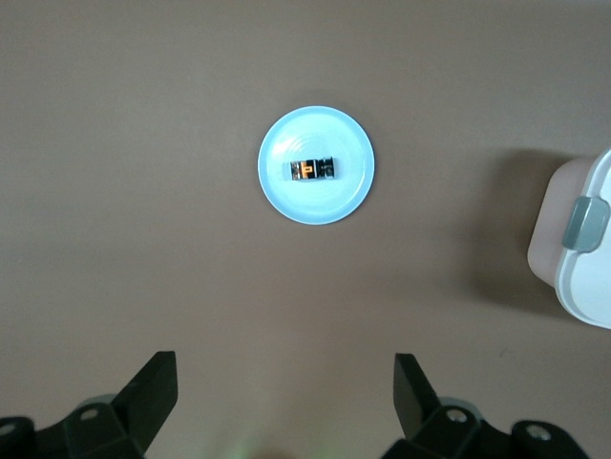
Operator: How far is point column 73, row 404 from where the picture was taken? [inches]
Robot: 28.5 in.
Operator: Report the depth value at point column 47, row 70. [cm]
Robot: 61.8 cm.
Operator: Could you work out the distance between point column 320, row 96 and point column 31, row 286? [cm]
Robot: 63.2 cm.
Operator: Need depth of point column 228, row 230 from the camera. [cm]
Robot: 63.7 cm.
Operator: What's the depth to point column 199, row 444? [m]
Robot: 0.714 m.
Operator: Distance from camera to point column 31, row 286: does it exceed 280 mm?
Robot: Yes.
